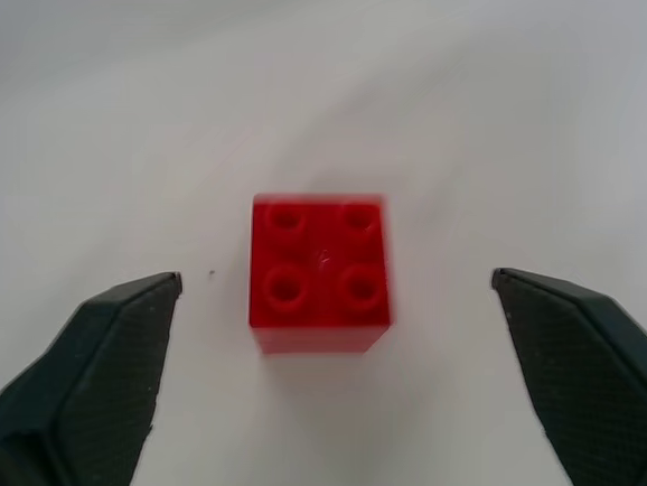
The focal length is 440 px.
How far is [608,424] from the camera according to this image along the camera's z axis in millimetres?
65

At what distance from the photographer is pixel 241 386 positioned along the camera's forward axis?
0.130 metres

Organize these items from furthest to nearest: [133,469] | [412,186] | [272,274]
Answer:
[412,186] → [272,274] → [133,469]

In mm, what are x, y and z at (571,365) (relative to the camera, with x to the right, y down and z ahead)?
(42, 21, 74)

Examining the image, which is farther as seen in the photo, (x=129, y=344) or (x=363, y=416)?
(x=363, y=416)

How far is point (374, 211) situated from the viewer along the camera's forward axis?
11.2cm

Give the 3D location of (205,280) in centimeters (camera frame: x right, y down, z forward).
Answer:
(-3.7, 1.2, 14.0)

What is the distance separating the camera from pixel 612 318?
7.0 centimetres

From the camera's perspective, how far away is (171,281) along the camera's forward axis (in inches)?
3.76

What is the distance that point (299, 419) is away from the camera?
0.421 ft

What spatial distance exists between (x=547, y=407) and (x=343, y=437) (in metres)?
0.064

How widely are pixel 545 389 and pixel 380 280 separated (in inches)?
1.63

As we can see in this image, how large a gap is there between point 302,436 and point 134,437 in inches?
2.51

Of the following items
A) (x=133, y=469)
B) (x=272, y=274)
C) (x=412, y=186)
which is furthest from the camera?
(x=412, y=186)

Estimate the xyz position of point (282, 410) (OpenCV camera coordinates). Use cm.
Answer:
(-1.2, 4.9, 12.9)

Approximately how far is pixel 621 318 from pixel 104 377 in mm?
81

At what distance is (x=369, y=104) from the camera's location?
17.1cm

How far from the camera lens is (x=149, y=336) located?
0.082 metres

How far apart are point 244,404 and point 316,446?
24 mm

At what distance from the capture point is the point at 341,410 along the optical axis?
0.424 feet

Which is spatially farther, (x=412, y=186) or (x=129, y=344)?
(x=412, y=186)

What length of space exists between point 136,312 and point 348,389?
7.5 cm

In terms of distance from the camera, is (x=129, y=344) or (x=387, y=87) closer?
(x=129, y=344)
